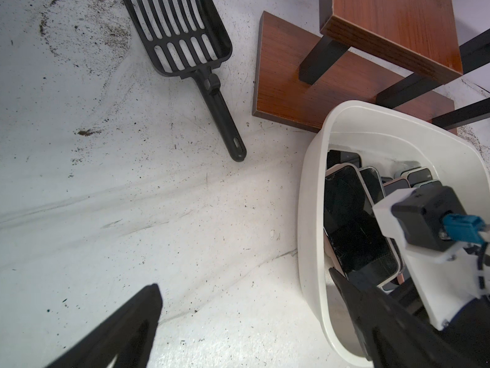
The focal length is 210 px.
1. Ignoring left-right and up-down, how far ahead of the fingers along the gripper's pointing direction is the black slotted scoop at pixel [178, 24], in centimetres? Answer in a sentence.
Measured along the approach axis, the fingertips are short of the black slotted scoop at pixel [178, 24] by 25.4cm.
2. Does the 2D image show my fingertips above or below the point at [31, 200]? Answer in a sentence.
The fingertips appear below the point at [31, 200] in the 2D image.
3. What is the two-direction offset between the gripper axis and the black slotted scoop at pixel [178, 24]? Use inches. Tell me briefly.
Go 4.2in to the left and 5.2in up.
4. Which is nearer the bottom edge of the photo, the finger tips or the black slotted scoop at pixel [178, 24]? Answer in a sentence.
The finger tips are closer to the bottom edge than the black slotted scoop at pixel [178, 24].
